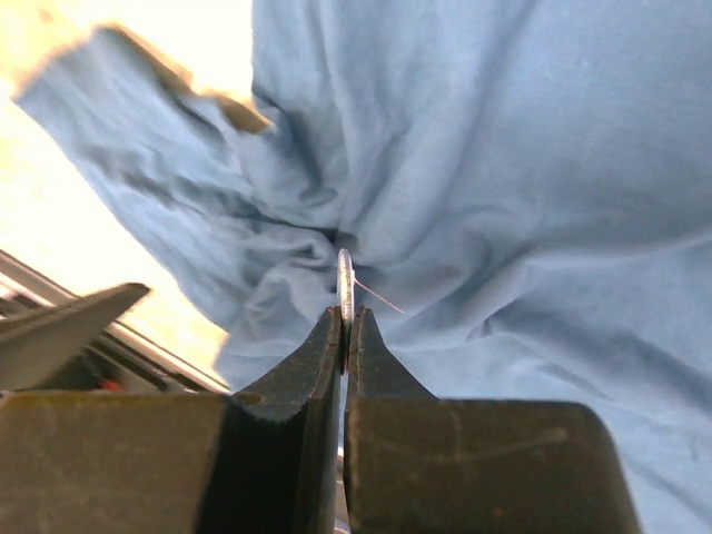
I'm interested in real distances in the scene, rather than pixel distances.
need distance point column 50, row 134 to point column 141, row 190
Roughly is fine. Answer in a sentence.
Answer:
They're about 10 cm apart.
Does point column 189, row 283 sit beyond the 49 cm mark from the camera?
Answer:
no
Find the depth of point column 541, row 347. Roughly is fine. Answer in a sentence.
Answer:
Its depth is about 22 cm.
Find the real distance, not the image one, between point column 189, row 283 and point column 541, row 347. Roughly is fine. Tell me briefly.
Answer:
Straight line: 24 cm.
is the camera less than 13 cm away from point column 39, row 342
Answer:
no
